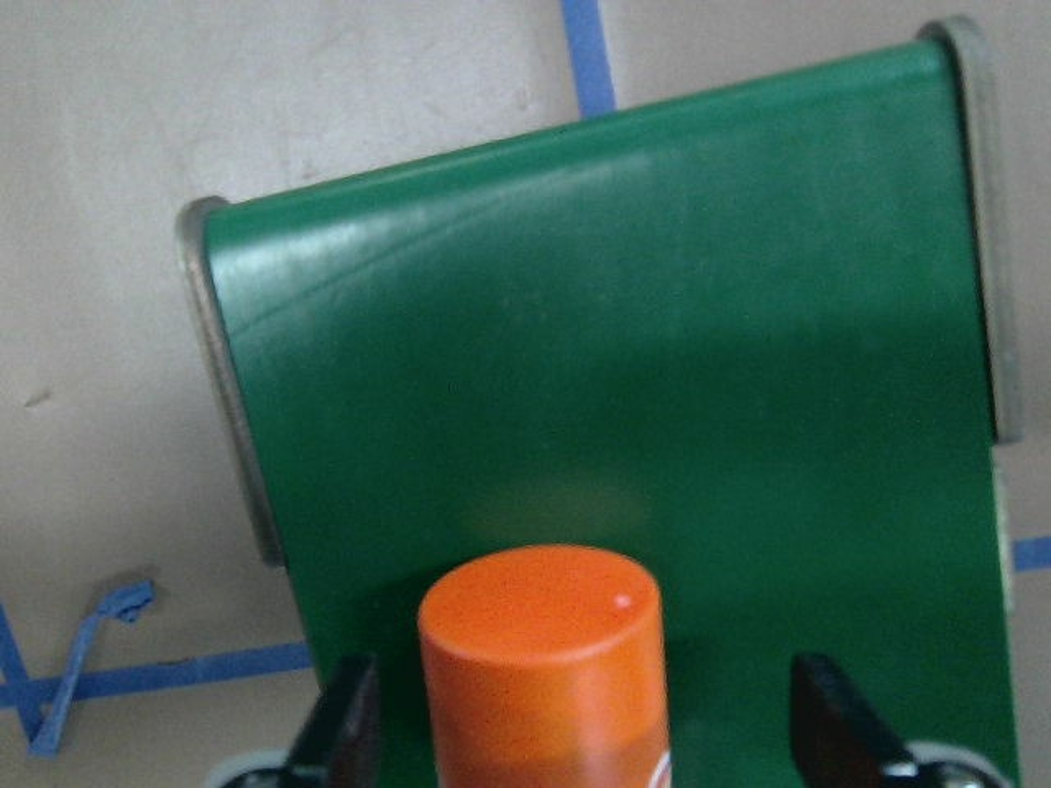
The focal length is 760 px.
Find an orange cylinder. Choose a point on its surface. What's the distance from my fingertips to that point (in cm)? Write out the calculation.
Where the fingertips would meet: pixel (588, 669), depth ~ 16.0 cm
Orange cylinder: pixel (542, 639), depth ~ 13.4 cm
Forward = object depth - fingertip depth = 13.4 - 16.0 = -2.6 cm
Right of the fingertips ~ -1.0 cm
Down from the fingertips ~ -1.5 cm
Distance = sqrt(forward**2 + right**2 + down**2) = sqrt((-2.6)**2 + (-1.0)**2 + (-1.5)**2) = 3.2 cm
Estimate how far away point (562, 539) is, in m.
0.163
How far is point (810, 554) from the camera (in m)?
0.158
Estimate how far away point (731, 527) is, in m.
0.158
